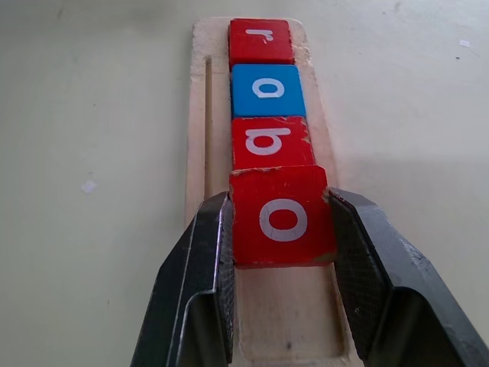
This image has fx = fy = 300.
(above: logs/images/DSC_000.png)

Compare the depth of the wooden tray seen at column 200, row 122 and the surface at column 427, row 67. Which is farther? The surface at column 427, row 67.
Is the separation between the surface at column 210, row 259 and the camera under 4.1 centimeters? No.
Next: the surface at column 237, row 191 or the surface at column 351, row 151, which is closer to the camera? The surface at column 237, row 191.
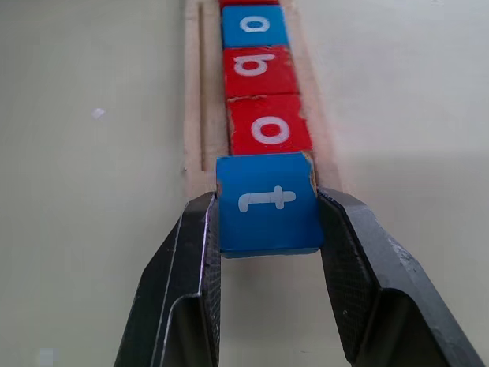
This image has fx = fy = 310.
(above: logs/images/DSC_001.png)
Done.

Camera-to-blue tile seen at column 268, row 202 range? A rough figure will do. 9 centimeters.
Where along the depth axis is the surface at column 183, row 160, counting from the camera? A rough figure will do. 12 centimeters.
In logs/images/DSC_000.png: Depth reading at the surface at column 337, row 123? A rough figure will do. 14 centimeters.
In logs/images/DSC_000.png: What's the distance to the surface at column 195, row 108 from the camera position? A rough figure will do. 13 centimeters.
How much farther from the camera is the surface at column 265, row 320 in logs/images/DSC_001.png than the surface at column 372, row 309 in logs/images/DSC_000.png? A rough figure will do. 3 centimeters.
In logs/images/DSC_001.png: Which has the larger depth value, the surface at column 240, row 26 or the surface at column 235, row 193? The surface at column 240, row 26.
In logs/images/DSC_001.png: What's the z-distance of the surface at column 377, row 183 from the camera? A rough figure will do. 12 centimeters.
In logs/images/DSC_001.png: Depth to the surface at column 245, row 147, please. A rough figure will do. 12 centimeters.
